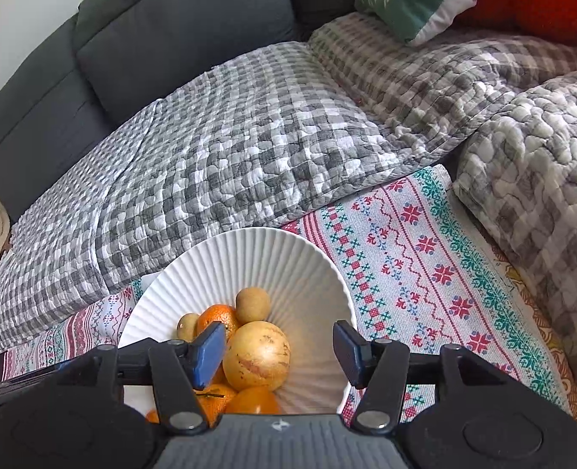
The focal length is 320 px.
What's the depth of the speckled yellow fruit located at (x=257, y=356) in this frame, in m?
About 0.179 m.
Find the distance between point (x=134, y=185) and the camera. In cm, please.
About 38.4 cm.
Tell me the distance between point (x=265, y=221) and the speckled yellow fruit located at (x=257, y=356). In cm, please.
About 13.9 cm.
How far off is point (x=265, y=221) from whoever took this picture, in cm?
About 29.0 cm.
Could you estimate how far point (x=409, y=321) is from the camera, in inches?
About 7.7 in.
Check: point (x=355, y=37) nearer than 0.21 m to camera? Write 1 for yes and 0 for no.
0
